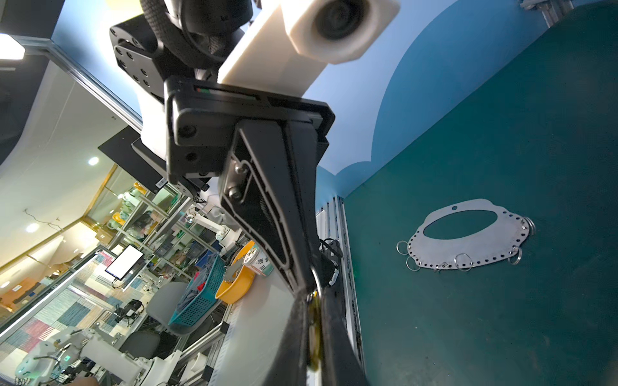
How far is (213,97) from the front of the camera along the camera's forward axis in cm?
10.5

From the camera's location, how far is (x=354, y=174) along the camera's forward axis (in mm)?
739

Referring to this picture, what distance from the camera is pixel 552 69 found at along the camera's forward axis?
0.44 m

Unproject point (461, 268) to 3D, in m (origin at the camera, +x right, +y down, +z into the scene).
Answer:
(0.220, 0.126, 0.317)

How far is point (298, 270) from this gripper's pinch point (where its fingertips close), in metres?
0.01

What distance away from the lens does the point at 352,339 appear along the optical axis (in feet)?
1.22

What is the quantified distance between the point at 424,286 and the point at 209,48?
39.7cm

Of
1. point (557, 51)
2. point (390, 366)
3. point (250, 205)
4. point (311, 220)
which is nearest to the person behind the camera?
point (311, 220)

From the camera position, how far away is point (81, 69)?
0.66 meters

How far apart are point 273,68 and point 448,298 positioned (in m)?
0.36

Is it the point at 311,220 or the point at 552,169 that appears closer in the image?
the point at 311,220

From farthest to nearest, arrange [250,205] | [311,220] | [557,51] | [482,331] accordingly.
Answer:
[557,51] > [482,331] > [250,205] > [311,220]

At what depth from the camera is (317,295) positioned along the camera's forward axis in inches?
3.62

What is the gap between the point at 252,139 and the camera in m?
0.10

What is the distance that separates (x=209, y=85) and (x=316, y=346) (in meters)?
0.12

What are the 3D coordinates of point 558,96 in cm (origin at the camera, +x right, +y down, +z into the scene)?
(44.0, -13.1, 38.4)

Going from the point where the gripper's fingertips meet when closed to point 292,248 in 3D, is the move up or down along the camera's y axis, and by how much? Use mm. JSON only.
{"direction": "up", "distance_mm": 20}

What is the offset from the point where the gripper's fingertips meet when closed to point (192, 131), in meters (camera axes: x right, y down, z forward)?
(-0.056, -0.071, 0.010)

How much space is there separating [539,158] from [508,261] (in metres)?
0.17

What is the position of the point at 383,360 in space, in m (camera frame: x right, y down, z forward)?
(0.105, 0.251, 0.316)

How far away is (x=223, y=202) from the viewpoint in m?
0.14

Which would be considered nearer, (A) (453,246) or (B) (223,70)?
(B) (223,70)

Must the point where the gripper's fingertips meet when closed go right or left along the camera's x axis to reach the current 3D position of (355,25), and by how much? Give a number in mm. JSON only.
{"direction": "right", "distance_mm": 17}

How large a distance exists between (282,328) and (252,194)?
0.52 m

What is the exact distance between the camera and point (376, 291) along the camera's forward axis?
0.40 meters

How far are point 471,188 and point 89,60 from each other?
1056 millimetres

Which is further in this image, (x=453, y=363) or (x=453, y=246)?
(x=453, y=246)
